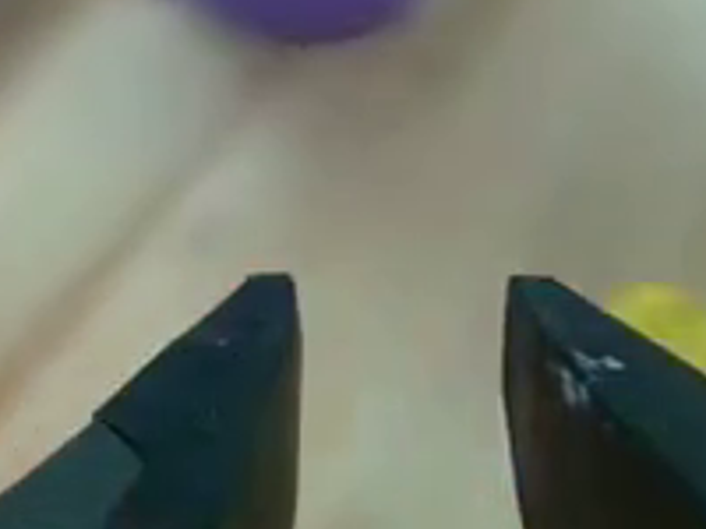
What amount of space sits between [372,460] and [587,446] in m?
0.243

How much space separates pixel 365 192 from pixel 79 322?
9.4cm

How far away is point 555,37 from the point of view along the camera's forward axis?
388 millimetres

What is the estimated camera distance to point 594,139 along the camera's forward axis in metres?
0.375

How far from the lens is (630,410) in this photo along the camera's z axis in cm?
7.8

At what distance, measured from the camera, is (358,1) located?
0.348m

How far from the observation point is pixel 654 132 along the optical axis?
380mm

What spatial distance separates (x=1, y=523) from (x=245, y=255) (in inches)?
10.83

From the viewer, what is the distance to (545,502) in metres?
0.093

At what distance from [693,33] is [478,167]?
0.101 m

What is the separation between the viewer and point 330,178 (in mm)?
352

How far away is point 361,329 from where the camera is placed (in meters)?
0.335

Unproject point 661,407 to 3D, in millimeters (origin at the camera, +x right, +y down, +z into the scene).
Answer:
(20, 9, 78)

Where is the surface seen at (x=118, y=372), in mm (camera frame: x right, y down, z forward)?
(-65, 29, 317)

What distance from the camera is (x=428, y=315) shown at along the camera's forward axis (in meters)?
0.340

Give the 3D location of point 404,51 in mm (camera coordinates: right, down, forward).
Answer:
(17, -71, 374)
